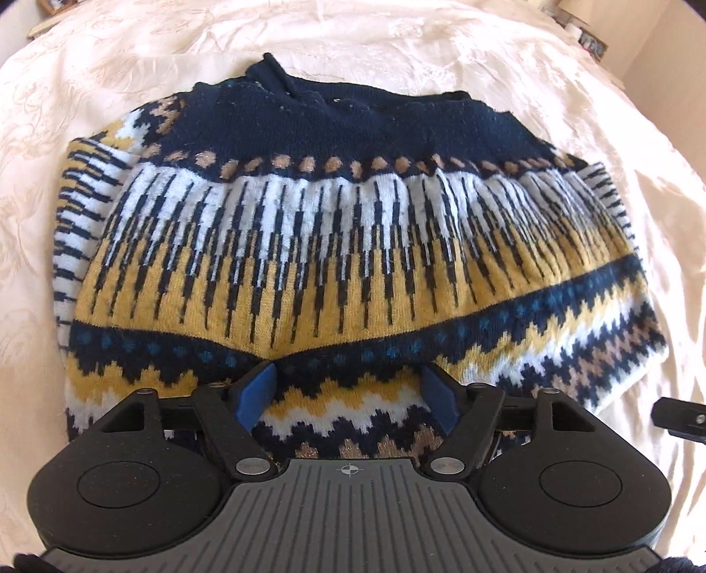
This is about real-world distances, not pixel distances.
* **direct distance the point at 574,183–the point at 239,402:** 0.30 meters.
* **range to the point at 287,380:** 0.14 meters.
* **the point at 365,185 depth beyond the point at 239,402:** 0.09 meters.
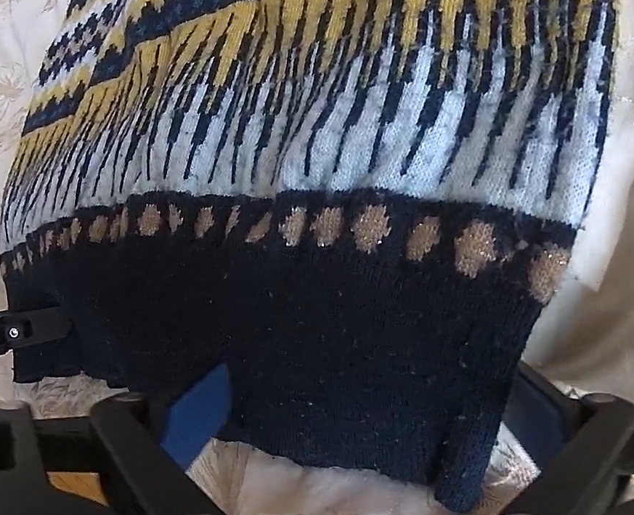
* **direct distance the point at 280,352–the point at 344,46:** 0.12 meters.
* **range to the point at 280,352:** 0.20 meters.
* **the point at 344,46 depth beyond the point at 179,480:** 0.14 meters.
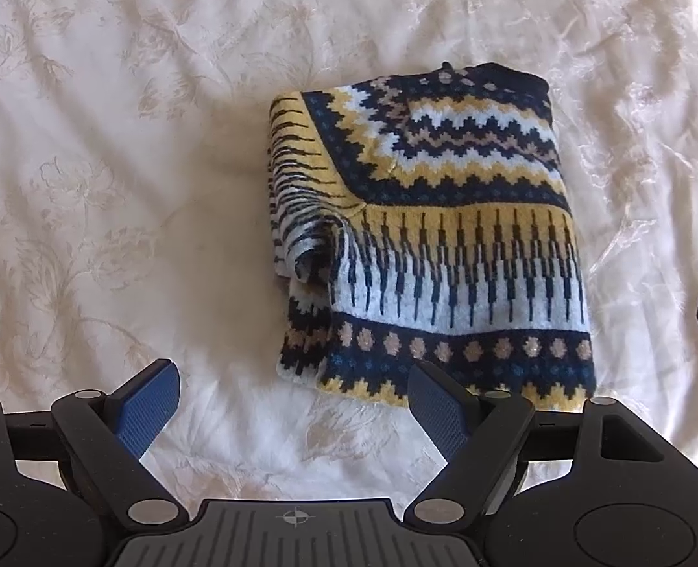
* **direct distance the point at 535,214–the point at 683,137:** 0.27 meters.
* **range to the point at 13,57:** 0.34 meters.
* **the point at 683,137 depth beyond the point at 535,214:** 0.10 meters.
